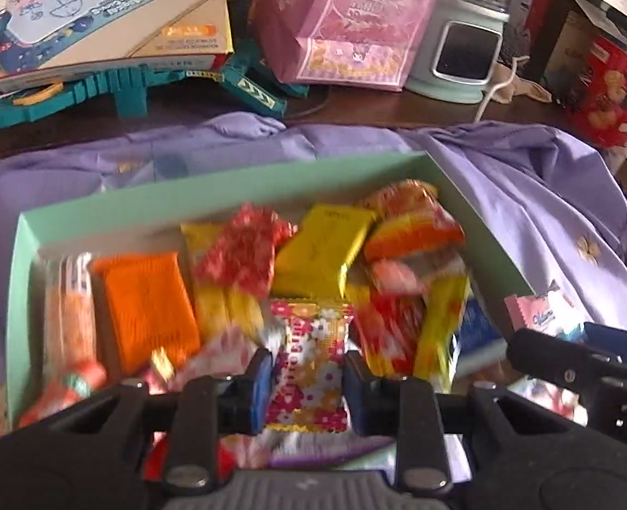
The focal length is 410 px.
I need the actual distance from the point at 538,272 to the point at 167,111, not the on-screen one. Give it in centimeters. Leave out the unit. 46.7
What's the depth of the point at 422,83 in this frame in centimeters? Leave out the unit. 58.4
What's the distance from my viewpoint to the point at 315,389 in centimeters? Leave out the unit. 14.3
